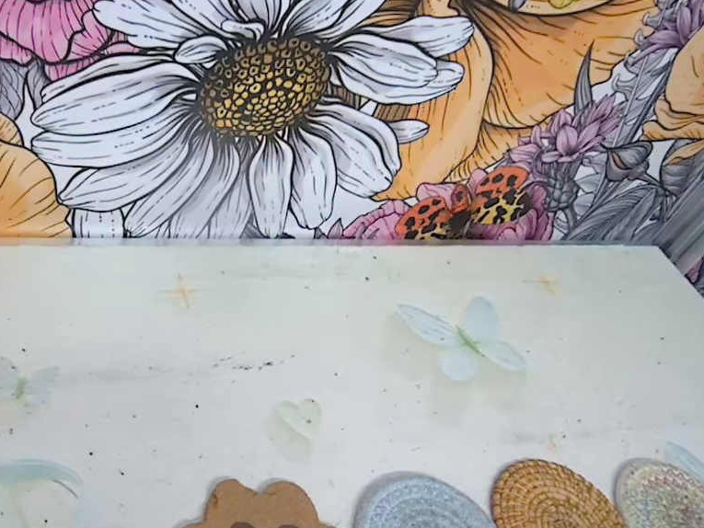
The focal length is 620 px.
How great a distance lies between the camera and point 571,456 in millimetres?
518

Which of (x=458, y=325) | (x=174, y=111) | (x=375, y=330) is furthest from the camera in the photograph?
(x=458, y=325)

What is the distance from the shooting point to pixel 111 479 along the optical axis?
0.356 m

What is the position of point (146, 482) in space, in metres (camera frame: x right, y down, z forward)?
(-0.129, 0.129, 0.364)

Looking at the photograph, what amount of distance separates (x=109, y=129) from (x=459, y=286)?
34.9 cm

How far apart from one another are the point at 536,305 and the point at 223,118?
13.79 inches

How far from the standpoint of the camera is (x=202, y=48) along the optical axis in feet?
1.471

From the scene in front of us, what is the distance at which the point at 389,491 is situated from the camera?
0.423 m

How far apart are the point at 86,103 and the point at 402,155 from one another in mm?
281

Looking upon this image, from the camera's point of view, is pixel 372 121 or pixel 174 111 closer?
pixel 174 111

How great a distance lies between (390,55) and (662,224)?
0.480 meters

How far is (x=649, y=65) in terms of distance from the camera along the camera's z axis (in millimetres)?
638

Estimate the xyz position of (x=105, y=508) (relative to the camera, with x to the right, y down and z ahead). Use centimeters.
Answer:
(-14.8, 13.8, 34.2)

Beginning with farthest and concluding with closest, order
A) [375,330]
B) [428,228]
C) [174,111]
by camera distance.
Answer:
1. [428,228]
2. [375,330]
3. [174,111]

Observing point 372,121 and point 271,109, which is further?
point 372,121

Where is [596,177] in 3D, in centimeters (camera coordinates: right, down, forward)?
(24.9, -8.0, 72.5)

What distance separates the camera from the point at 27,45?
396 millimetres

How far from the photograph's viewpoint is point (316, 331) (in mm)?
513

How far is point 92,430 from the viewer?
0.375 metres

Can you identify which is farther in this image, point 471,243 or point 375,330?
point 471,243

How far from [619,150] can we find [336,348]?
1.254 feet

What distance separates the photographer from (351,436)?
450 millimetres

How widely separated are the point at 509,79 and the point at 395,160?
111mm
